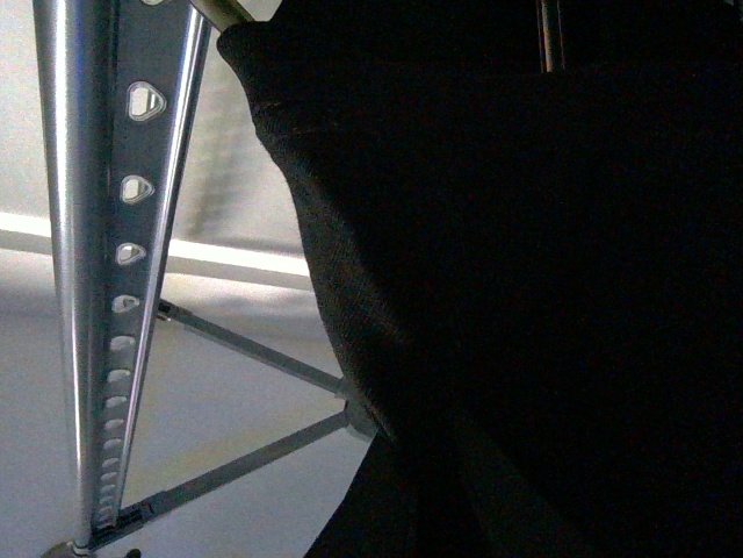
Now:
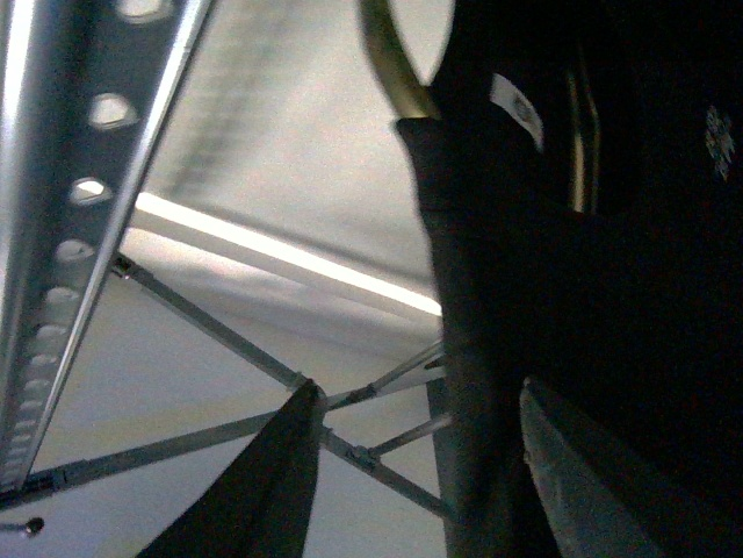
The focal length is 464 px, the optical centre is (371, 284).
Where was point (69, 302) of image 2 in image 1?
[128, 347]
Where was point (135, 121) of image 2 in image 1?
[154, 192]
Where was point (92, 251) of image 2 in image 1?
[139, 301]
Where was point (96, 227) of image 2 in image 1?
[140, 280]
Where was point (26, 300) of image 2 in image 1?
[94, 351]
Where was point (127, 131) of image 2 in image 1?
[149, 201]
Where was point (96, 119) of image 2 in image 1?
[126, 196]
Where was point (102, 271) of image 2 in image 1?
[150, 315]
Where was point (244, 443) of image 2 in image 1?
on the gripper
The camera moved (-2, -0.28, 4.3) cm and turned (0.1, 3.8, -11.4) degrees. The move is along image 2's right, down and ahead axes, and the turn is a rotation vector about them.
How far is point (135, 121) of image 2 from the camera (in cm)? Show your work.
Match in image 1: (154, 192)
Lens distortion: small
With the camera's turn undone = (154, 192) rotated by (-0.1, -3.8, 11.4) degrees = (139, 144)
Shift in y = 144 − 121 = 23 px
Pixels from centre = 144 − 284 = -140 px
Depth = (focal length × move down − pixels from centre × move ahead) / shift = (464 × (-0.28) − (-140) × 4.3) / 23 = (-129.92 − (-602)) / 23 = 472.08 / 23 = 20.5 cm
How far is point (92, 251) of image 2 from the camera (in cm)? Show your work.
Match in image 1: (139, 301)
Lens distortion: small
With the camera's turn undone = (139, 301) rotated by (-0.1, -3.8, 11.4) degrees = (101, 251)
Shift in x = 101 − 92 = 9 px, too small to triangulate
Estimated depth ≈ 26.5 cm
